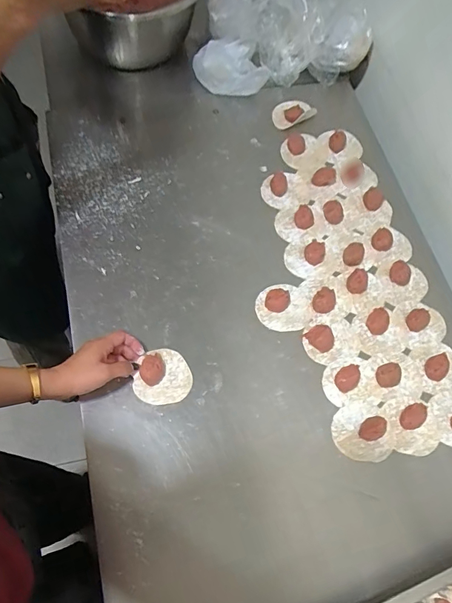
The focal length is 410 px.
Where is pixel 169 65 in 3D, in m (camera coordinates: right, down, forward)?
(-0.115, -0.450, 0.873)

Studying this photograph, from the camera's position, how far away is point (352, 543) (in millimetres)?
502

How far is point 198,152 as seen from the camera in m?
0.78

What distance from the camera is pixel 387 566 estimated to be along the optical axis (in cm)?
49.7

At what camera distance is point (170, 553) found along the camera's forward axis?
18.20 inches

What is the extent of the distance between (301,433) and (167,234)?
383 millimetres

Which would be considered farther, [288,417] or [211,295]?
[211,295]

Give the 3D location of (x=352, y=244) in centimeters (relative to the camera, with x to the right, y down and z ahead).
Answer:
(20.0, -8.4, 70.1)

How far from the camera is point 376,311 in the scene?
65.0 cm

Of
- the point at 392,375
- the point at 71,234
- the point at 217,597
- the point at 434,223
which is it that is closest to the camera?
the point at 217,597

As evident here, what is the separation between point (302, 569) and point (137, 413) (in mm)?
293

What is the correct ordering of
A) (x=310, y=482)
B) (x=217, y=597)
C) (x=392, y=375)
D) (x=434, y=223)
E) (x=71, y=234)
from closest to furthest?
(x=217, y=597)
(x=310, y=482)
(x=392, y=375)
(x=71, y=234)
(x=434, y=223)

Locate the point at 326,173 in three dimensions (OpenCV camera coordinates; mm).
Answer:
(173, -217, 784)

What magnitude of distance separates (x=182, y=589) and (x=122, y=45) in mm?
894

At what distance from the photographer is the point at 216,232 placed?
714 millimetres

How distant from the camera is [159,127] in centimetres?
81.3

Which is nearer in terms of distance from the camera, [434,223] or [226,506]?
[226,506]

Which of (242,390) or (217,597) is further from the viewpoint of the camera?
(242,390)

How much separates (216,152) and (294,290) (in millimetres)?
303

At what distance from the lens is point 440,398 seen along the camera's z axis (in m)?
0.60

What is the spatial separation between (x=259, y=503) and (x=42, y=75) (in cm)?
89.0

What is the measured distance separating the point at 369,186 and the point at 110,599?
2.454ft

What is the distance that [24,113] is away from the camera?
2.423ft
